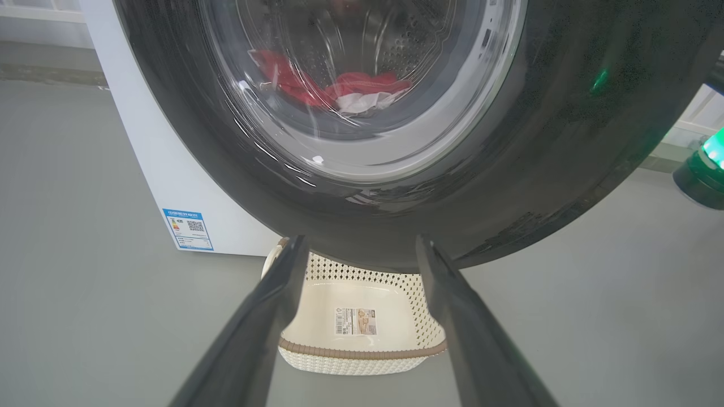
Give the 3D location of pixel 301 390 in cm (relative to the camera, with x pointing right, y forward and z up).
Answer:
(-10.1, 44.4, -28.5)

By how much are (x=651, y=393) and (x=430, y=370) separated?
51.3 cm

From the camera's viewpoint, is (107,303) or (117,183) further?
(117,183)

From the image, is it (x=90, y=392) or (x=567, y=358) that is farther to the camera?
(x=567, y=358)

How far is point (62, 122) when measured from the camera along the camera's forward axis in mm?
755

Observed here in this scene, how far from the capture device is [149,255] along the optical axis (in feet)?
1.794

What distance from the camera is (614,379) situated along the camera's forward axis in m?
0.566

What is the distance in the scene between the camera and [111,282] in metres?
0.493

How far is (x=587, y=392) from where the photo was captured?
0.535 meters

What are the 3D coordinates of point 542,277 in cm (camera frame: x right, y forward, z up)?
(48.9, 73.9, -16.5)

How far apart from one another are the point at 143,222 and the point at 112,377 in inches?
12.80

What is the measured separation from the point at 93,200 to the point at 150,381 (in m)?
0.459

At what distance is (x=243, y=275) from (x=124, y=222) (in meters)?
0.300

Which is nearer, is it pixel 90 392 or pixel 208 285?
pixel 90 392

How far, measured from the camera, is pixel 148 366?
0.417 meters

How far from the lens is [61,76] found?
2.704 ft

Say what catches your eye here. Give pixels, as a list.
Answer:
- basket (362,350)

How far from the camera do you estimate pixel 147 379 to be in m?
0.406
